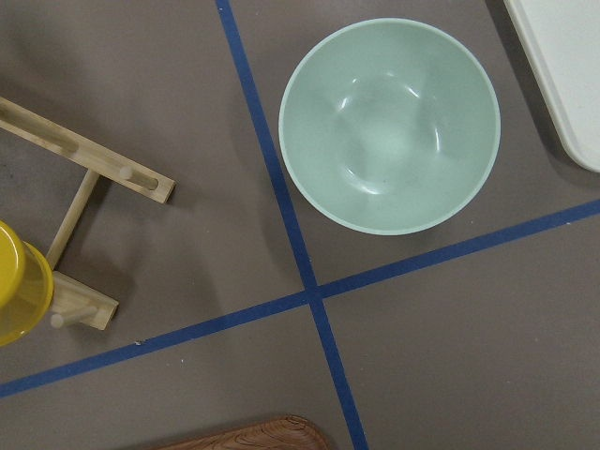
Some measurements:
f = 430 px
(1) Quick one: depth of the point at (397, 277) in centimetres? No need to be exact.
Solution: Looks like 32 cm.
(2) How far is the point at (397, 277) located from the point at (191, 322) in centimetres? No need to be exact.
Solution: The distance is about 16 cm.
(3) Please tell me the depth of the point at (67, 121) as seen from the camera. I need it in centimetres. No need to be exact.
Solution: Close to 34 cm.
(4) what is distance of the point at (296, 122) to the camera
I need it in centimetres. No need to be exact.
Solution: I'd estimate 28 cm.
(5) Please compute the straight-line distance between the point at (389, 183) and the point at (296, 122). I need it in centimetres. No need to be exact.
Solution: Roughly 8 cm in a straight line.
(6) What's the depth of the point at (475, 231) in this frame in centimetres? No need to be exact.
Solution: The point at (475, 231) sits about 32 cm away.
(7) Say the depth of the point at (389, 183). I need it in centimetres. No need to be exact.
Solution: Maybe 31 cm.
